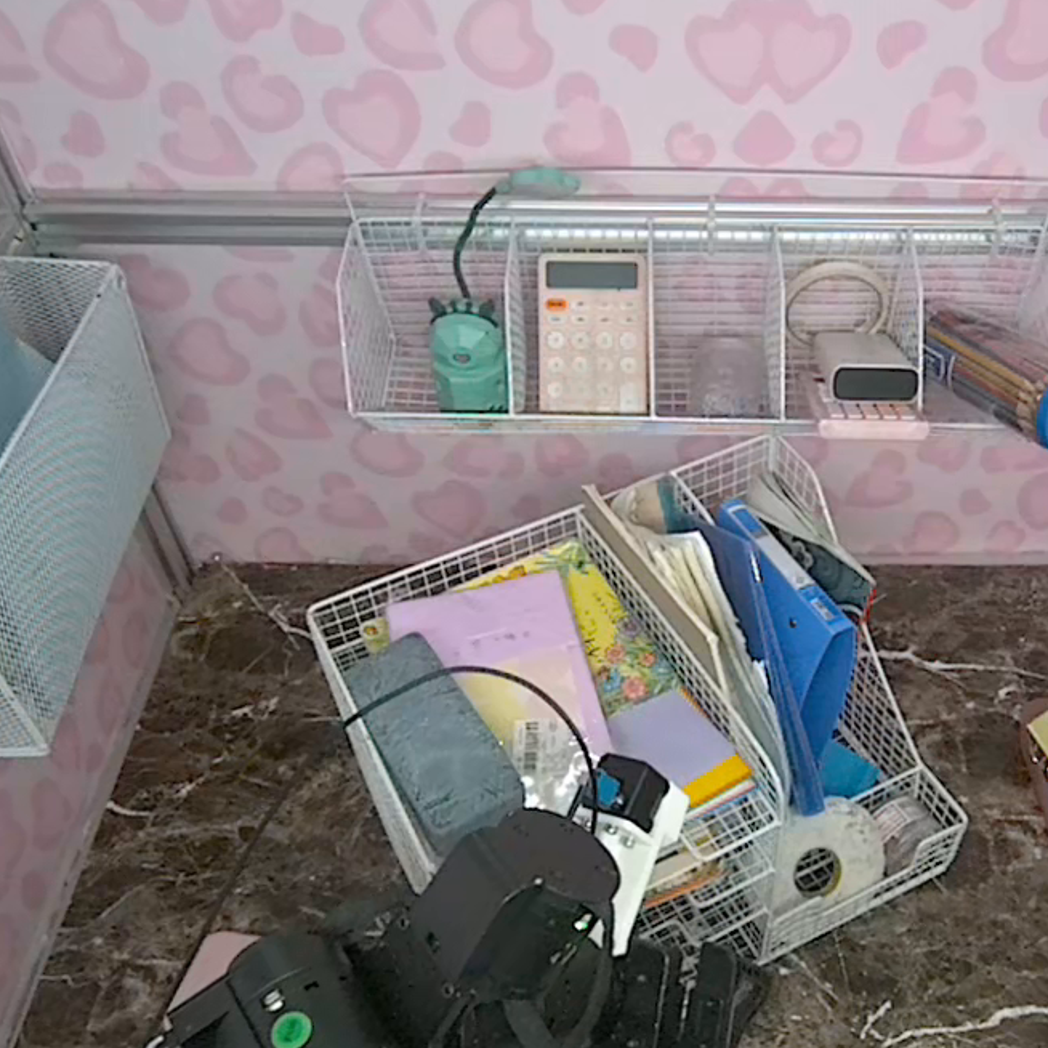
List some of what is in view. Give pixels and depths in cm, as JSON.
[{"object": "small pink grey device", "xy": [866, 383], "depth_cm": 90.8}, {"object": "tape roll on shelf", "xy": [819, 270], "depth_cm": 97.2}, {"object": "pink calculator", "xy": [592, 308], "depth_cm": 96.3}, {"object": "large white tape roll", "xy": [856, 843], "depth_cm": 94.9}, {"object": "floral colourful book", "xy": [622, 661], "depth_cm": 88.1}, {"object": "blue file folder", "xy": [800, 641], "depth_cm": 89.5}]
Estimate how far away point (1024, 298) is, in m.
1.004
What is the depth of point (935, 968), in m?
0.950
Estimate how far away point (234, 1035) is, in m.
0.449
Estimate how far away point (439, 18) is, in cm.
87.2
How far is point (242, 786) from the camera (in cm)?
106.6
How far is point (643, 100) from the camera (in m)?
0.919
